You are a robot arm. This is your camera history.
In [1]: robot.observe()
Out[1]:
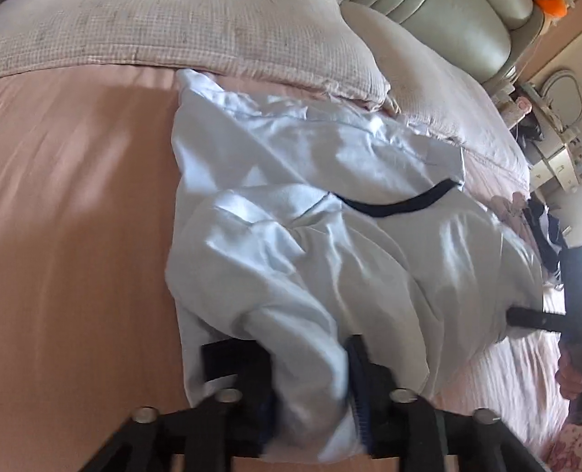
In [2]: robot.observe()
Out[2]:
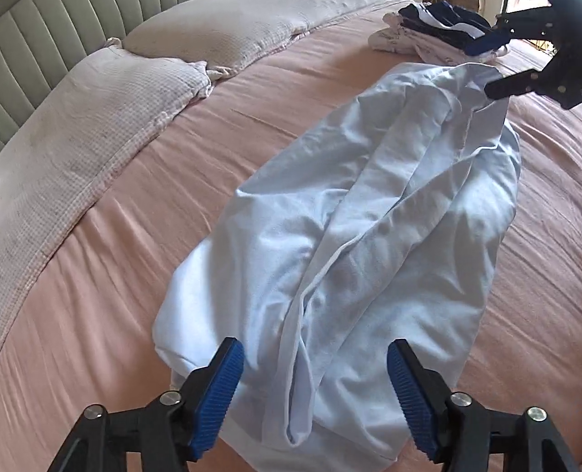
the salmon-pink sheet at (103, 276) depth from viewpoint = 222 mm
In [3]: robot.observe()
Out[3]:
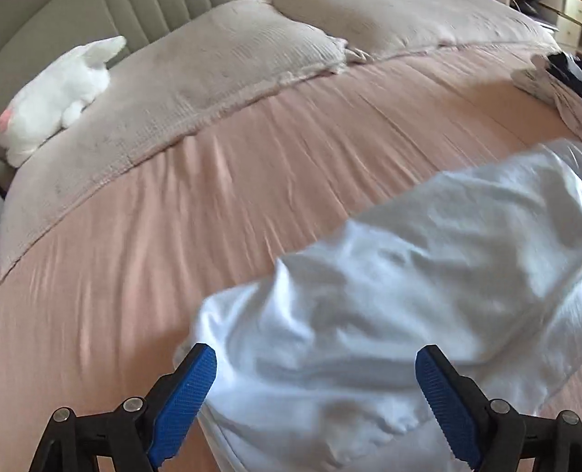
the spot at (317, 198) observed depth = 199 mm
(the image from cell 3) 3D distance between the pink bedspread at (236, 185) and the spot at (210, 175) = 35 mm
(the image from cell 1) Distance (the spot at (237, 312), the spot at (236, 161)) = 103 mm
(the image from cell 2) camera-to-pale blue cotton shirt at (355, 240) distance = 152 mm
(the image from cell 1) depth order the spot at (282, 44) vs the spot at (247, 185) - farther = The spot at (282, 44)
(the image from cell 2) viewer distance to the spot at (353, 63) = 341 mm
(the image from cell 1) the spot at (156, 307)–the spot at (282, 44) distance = 283 mm
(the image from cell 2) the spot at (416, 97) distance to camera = 198 mm
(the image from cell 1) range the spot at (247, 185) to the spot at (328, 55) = 225 mm
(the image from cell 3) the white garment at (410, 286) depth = 134 mm
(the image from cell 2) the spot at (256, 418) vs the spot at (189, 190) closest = The spot at (256, 418)
